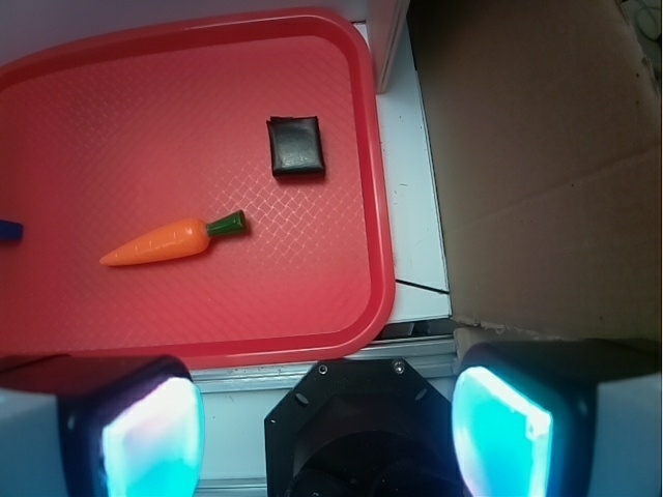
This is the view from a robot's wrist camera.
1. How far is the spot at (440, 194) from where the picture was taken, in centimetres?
27.7 cm
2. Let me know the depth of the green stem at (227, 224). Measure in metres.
0.276 m
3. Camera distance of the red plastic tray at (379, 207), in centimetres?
27.6 cm
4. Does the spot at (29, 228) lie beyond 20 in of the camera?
no
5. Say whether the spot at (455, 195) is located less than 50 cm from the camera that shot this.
yes
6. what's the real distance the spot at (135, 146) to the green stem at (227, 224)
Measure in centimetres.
11.8 cm
